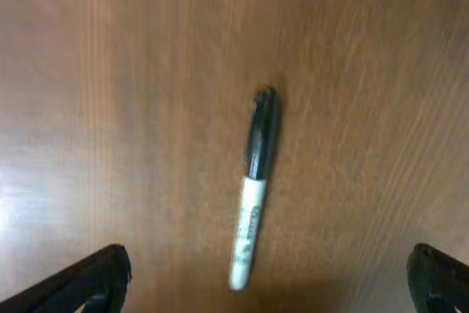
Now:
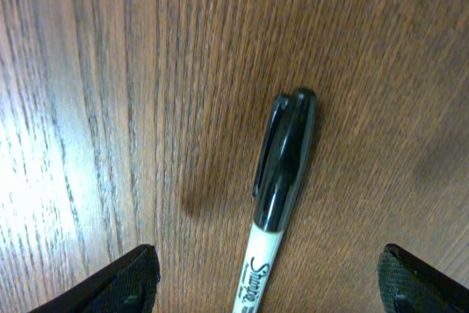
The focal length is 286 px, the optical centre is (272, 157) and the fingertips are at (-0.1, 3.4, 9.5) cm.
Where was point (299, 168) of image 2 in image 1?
[271, 134]
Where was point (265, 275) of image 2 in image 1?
[257, 215]
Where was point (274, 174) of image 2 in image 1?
[256, 142]
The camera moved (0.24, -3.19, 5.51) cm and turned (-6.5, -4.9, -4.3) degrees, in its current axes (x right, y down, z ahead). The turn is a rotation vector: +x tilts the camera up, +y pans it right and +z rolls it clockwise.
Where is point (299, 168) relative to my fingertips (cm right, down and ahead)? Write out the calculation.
Match in image 1: (271, 134)
Lens distortion: small
Corrected for the turn = (271, 134) rotated by (6.5, 4.9, 4.3) degrees = (299, 102)
Parallax in y = 102 - 168 = -66 px
Pixels from centre = 102 - 157 = -55 px
Depth = (focal length * move down - pixels from centre * move ahead) / parallax = (286 * (-3.19) - (-55) * 5.51) / (-66) = (-912.34 - (-303.05)) / (-66) = -609.29 / (-66) = 9.2 cm
Right of the camera = (x - centre x) * depth / focal length = (299 - 272) * 9.2 / 286 = 0.9 cm
Down from the camera = (y - centre y) * depth / focal length = (168 - 157) * 9.2 / 286 = 0.4 cm
Offset = (right, down, depth) - fingertips = (0.9, 0.4, 9.2) - (-0.1, 3.4, 9.5) = (1.0, -3.0, -0.3) cm
Is that point where the fingertips would close? no
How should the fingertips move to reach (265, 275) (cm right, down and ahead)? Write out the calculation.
Match in image 1: (257, 215)
Lens distortion: small
Corrected for the turn = (257, 215) rotated by (6.5, 4.9, 4.3) degrees = (278, 181)
Parallax in y = 181 - 275 = -94 px
Pixels from centre = 181 - 157 = 24 px
Depth = (focal length * move down - pixels from centre * move ahead) / parallax = (286 * (-3.19) - 24 * 5.51) / (-94) = (-912.34 - 132.24) / (-94) = -1044.58 / (-94) = 11.1 cm
Right of the camera = (x - centre x) * depth / focal length = (265 - 272) * 11.1 / 286 = -0.3 cm
Down from the camera = (y - centre y) * depth / focal length = (275 - 157) * 11.1 / 286 = 4.6 cm
Offset = (right, down, depth) - fingertips = (-0.3, 4.6, 11.1) - (-0.1, 3.4, 9.5) = (-0.2, 1.2, 1.6) cm
Is that point where the fingertips would close? no
